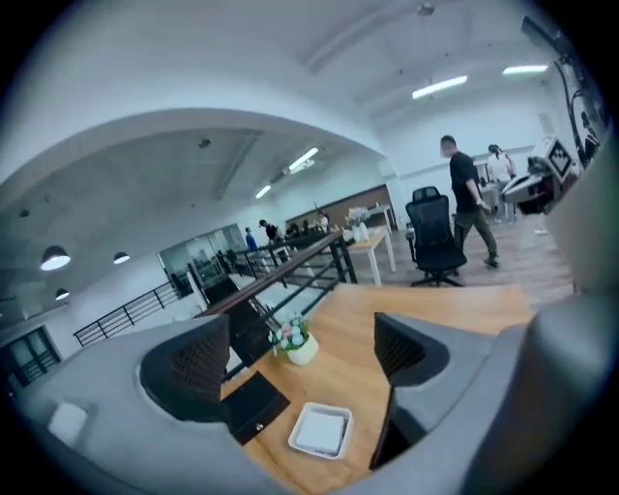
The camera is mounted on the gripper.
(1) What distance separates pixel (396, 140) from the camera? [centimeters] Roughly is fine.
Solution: Roughly 332 centimeters from the viewpoint.
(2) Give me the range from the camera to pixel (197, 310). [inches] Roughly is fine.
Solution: The depth is 165 inches.
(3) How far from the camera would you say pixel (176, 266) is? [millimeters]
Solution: Looks like 4209 millimeters.
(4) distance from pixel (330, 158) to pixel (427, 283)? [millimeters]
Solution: About 5002 millimeters, straight-line.
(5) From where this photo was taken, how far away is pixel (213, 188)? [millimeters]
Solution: The camera is 4740 millimeters from pixel (213, 188).
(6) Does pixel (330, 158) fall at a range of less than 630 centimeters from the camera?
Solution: yes
